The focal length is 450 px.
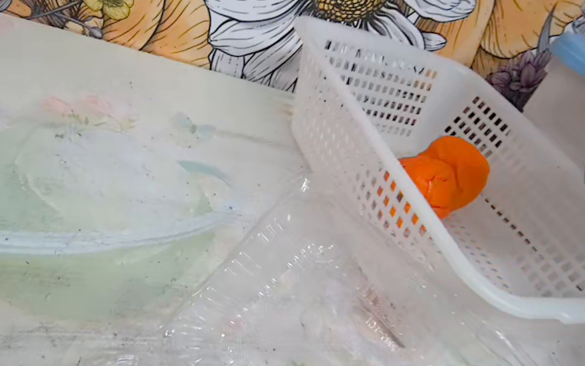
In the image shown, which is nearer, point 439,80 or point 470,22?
point 439,80

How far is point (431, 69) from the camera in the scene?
0.566 metres

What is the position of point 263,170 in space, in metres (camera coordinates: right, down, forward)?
(-0.030, -0.009, 0.430)

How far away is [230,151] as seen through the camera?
0.431 metres

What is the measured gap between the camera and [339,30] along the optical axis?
1.628ft

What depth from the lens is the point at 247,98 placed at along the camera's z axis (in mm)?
523

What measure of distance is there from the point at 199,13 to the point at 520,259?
0.438 metres

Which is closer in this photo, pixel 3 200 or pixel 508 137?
pixel 3 200

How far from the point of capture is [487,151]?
1.856ft

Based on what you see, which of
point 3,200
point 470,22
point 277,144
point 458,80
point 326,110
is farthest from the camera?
point 470,22

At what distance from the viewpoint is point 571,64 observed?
1.695 feet

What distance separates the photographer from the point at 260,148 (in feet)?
1.501

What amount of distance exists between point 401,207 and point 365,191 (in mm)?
50

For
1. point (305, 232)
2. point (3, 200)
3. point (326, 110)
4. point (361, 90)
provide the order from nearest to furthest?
point (3, 200), point (305, 232), point (326, 110), point (361, 90)

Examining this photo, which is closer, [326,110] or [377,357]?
[377,357]

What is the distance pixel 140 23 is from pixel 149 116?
0.168 m

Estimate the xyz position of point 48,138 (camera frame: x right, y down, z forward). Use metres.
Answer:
(-0.192, -0.032, 0.339)

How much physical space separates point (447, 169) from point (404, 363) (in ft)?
0.706

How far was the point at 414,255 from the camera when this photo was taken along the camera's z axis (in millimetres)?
321

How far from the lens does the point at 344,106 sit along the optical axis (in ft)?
1.309

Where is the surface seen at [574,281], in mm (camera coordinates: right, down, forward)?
(274, 94, 465)

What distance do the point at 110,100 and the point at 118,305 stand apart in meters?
0.217

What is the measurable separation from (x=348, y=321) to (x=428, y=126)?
0.340 metres
